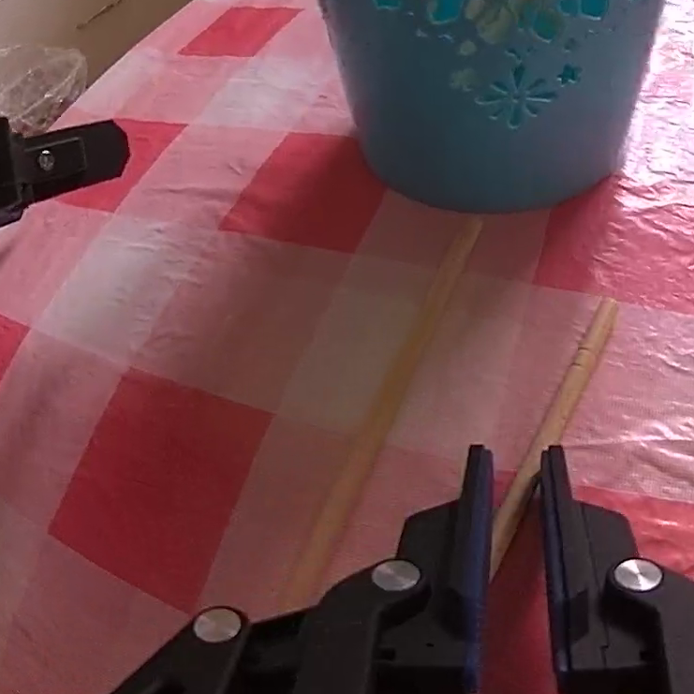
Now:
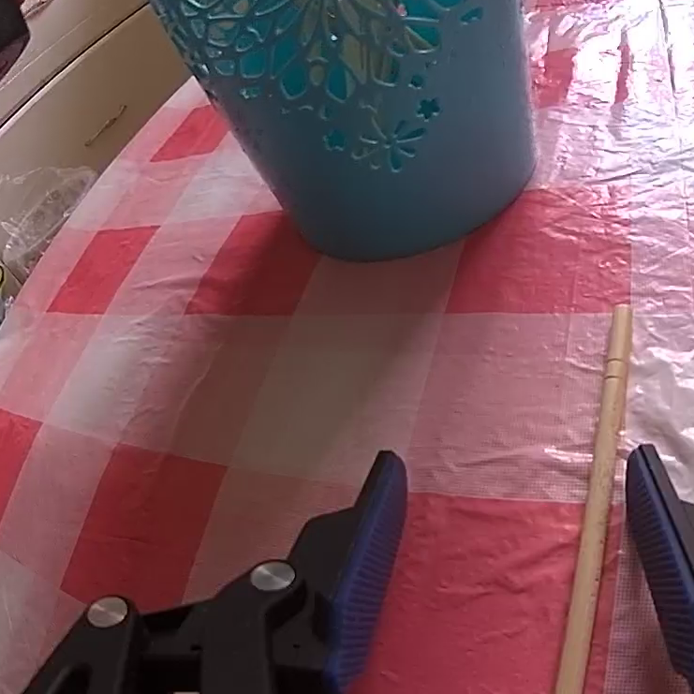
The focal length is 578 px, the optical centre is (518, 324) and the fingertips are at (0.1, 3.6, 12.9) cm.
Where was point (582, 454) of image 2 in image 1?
[675, 451]
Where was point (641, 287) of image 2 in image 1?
out of view
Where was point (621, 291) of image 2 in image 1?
out of view
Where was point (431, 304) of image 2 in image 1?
[516, 272]
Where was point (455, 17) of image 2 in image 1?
out of view
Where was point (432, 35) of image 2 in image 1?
[600, 3]
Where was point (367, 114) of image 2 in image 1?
[509, 63]
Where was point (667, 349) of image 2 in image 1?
out of view
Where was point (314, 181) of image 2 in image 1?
[417, 114]
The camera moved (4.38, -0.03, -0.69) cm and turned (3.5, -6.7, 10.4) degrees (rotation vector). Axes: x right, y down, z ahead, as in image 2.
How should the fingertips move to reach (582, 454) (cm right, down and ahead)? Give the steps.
Same point in image 1: (675, 451)
Lens distortion: small
Corrected for the turn = (675, 451) rotated by (-3.5, 6.7, -10.4) degrees = (778, 456)
Disparity in x = 778 - 582 = 196 px
Pixels from centre = 778 - 518 = 260 px
Depth = (focal length * move right - pixels from centre * move ahead) / disparity = (578 * 4.38 - 260 * (-0.69)) / 196 = (2531.64 - (-179.4)) / 196 = 2711.04 / 196 = 13.8 cm
Right of the camera = (x - centre x) * depth / focal length = (582 - 518) * 13.8 / 578 = 1.5 cm
Down from the camera = (y - centre y) * depth / focal length = (454 - 324) * 13.8 / 578 = 3.1 cm
From the fingertips = (right, down, depth) - fingertips = (1.5, 3.1, 13.8) - (0.1, 3.6, 12.9) = (1.4, -0.5, 0.9) cm
Would closing now pinch that exact spot? maybe
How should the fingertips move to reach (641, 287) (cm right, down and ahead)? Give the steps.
Same point in image 1: out of view, so can't triangulate
Estimated depth ≈ 16.4 cm
Right of the camera = (x - centre x) * depth / focal length = (641 - 518) * 16.4 / 578 = 3.5 cm
Down from the camera = (y - centre y) * depth / focal length = (287 - 324) * 16.4 / 578 = -1.0 cm
From the fingertips = (right, down, depth) - fingertips = (3.5, -1.0, 16.4) - (0.1, 3.6, 12.9) = (3.4, -4.6, 3.5) cm
Would closing now pinch that exact spot? no
